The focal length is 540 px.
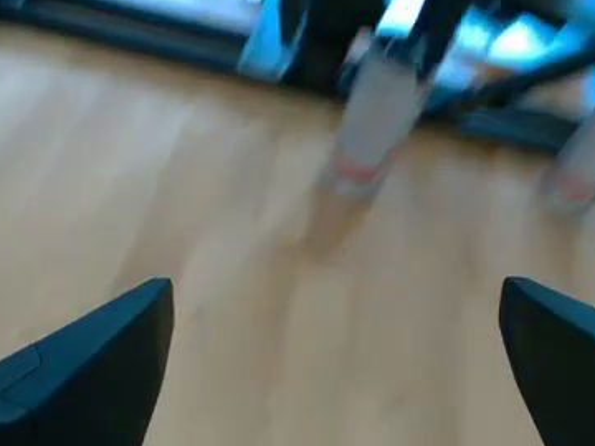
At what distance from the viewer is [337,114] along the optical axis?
578 millimetres

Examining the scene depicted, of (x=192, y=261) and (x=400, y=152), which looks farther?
(x=400, y=152)

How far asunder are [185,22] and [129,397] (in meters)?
0.579

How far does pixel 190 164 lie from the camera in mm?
498

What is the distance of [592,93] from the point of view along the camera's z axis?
668mm

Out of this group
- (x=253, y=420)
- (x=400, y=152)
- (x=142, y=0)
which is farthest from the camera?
(x=142, y=0)

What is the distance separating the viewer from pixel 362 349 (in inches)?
16.60

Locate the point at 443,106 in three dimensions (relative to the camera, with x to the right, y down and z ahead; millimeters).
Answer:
(155, -124, 570)

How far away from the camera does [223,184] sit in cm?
49.1

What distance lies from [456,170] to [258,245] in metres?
0.234

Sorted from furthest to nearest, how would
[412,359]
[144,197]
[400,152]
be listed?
1. [400,152]
2. [144,197]
3. [412,359]

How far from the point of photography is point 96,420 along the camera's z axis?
7.4 cm

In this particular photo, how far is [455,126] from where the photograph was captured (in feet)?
1.925

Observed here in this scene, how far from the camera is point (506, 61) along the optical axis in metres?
0.660

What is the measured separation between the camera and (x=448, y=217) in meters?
0.520

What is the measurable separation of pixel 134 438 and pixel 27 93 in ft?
1.680

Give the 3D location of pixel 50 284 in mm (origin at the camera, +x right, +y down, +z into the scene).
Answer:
(-189, 47, 403)

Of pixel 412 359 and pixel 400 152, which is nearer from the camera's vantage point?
pixel 412 359

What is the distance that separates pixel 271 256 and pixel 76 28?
34.2 cm

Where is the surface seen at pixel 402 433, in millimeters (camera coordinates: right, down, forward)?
(75, 151, 389)

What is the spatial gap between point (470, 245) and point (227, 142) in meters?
0.251

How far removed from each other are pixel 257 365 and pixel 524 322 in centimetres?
32.2
